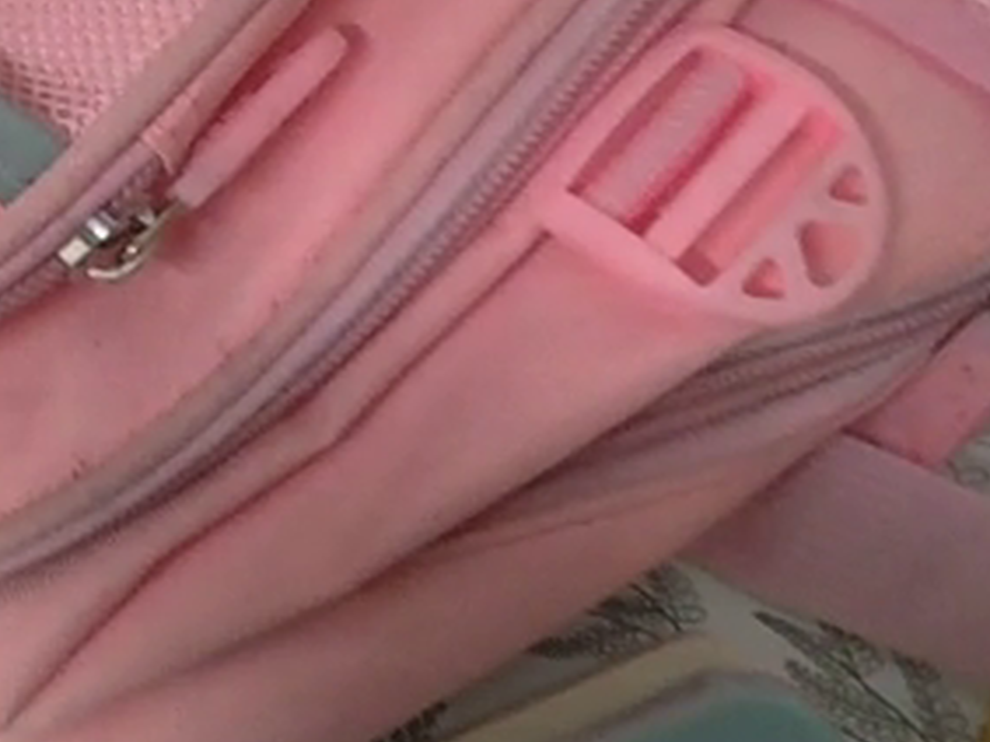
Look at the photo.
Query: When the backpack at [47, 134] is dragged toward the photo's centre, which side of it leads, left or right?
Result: right
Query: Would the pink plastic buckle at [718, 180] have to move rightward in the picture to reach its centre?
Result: no
